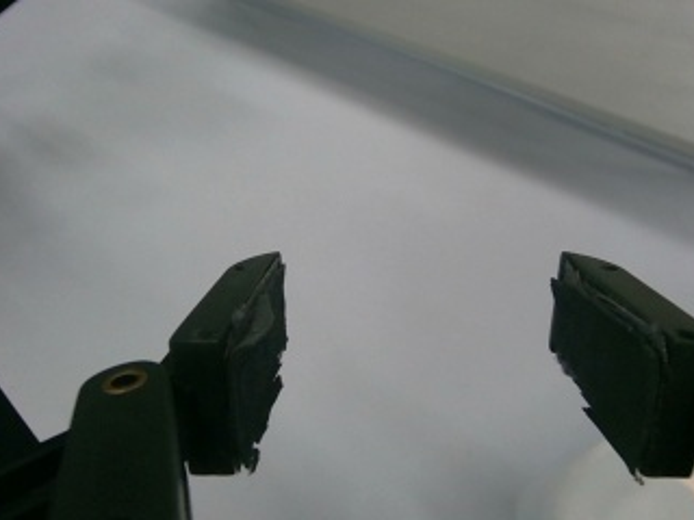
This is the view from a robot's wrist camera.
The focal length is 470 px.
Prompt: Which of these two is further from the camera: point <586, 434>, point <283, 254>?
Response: Point <283, 254>.

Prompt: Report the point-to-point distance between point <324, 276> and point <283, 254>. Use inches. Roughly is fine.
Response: 1 inch.

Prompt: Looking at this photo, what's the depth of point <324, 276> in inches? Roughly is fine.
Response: 10 inches.

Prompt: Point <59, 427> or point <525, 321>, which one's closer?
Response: Point <525, 321>.

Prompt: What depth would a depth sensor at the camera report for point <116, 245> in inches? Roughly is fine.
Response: 12 inches.

